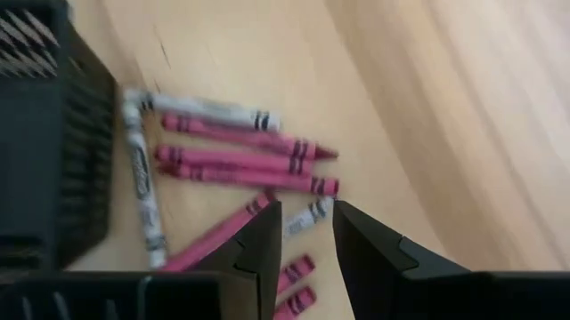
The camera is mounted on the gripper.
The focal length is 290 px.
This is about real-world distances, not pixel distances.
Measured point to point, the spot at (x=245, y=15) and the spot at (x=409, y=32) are 91 millimetres apart.
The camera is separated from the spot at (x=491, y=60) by 153 millimetres.
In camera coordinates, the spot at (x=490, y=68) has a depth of 152 millimetres.
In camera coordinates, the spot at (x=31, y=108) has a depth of 159 millimetres.
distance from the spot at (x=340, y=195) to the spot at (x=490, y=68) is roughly 105 millimetres
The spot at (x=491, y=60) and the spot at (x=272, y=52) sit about 118 millimetres from each other.
